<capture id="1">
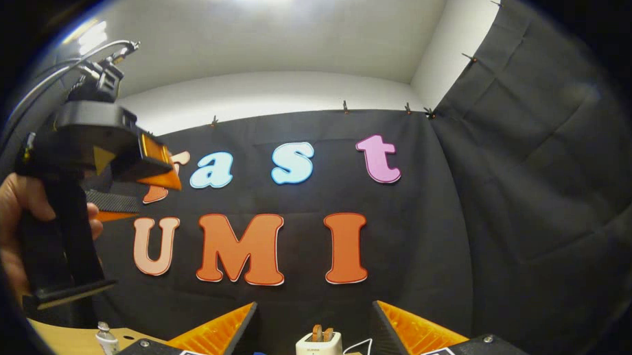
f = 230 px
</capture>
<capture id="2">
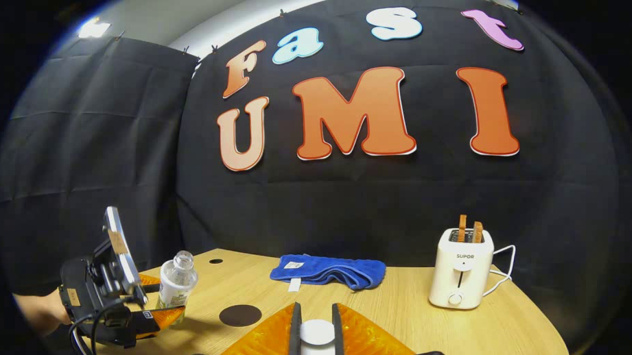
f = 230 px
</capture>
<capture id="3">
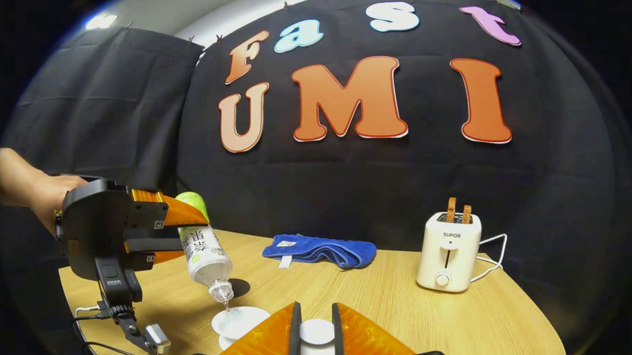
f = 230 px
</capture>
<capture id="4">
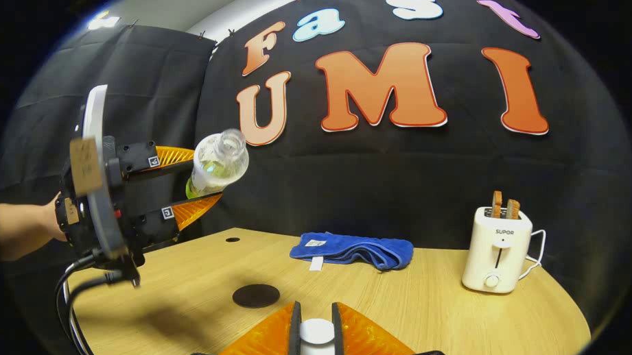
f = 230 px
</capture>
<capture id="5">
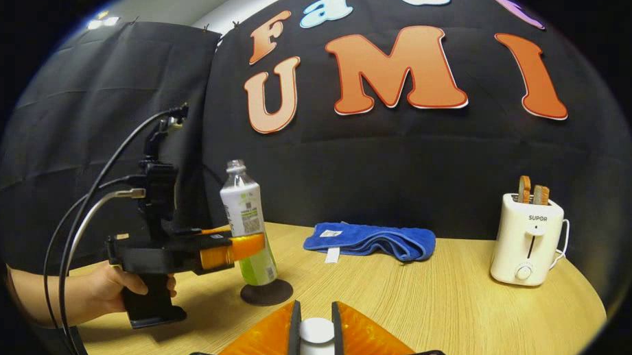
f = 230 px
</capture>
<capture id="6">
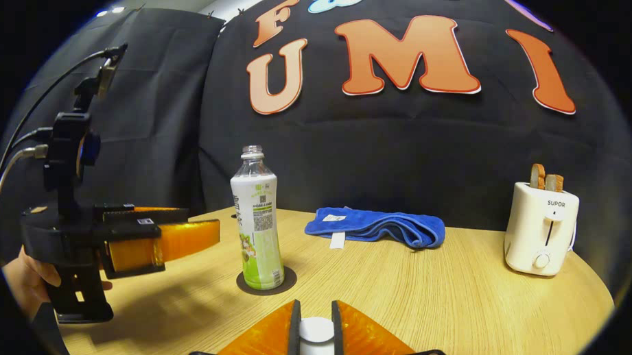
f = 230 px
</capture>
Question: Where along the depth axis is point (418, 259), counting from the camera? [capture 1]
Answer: Estimated at 26.2 inches.

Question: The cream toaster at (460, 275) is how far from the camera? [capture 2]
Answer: I'd estimate 11.6 inches.

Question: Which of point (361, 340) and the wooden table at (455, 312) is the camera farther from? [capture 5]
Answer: The wooden table at (455, 312), I'd say.

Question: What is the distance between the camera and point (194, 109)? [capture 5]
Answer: It's about 40.7 inches away.

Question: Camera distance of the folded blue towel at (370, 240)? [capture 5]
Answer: Looks like 18.1 inches.

